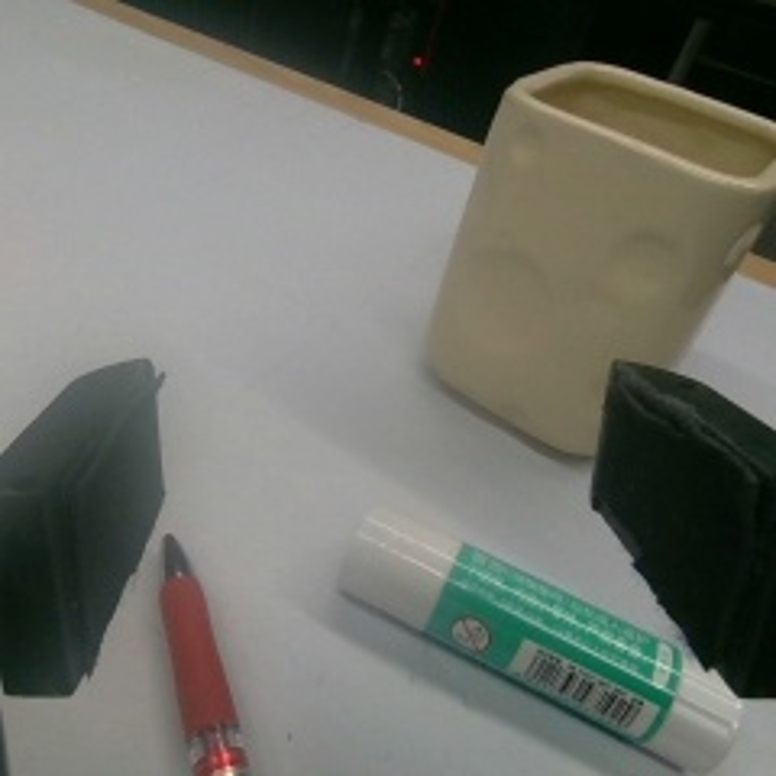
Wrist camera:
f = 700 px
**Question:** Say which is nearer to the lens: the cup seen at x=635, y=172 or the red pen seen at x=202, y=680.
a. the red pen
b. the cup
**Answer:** a

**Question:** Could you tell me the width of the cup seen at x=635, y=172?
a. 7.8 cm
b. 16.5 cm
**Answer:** a

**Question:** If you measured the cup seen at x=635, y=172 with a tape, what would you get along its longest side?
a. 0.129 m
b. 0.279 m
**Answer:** a

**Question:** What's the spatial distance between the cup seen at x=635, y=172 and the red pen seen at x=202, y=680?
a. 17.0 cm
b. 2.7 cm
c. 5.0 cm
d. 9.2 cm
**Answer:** a

